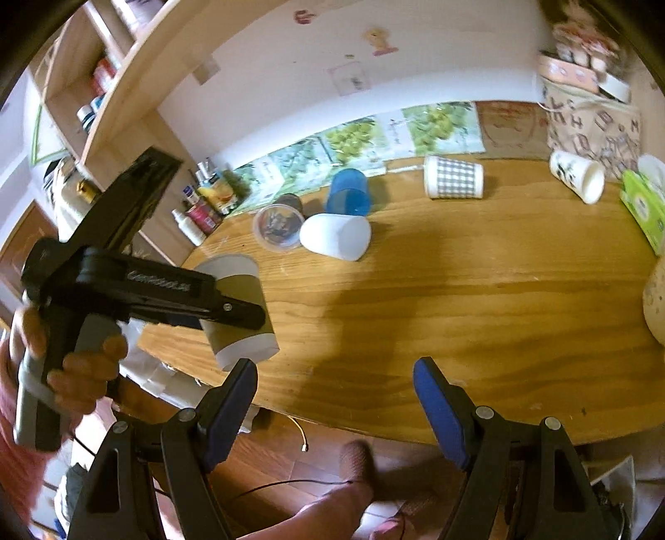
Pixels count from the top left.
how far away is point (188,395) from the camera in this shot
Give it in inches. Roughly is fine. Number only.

29

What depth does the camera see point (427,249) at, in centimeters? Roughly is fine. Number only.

31

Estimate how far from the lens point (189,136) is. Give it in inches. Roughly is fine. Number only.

23

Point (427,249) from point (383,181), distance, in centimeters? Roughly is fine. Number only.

21

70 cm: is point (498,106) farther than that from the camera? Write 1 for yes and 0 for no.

0

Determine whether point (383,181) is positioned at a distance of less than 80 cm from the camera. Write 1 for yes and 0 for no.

1

